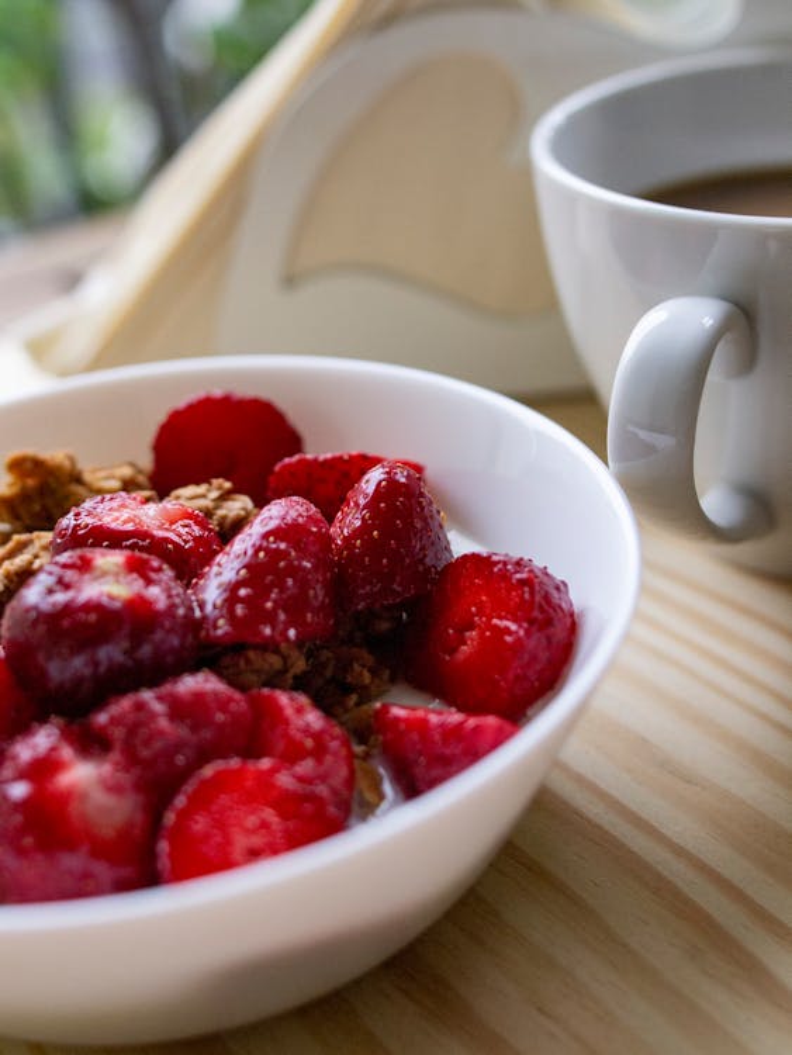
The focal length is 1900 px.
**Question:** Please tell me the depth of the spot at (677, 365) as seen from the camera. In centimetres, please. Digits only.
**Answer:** 40.9

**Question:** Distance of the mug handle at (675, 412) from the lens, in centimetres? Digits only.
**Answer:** 41.1

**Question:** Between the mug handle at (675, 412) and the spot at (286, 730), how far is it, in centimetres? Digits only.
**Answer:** 11.5

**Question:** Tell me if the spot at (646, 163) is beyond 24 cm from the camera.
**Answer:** Yes

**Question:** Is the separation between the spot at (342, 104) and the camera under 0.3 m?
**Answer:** No

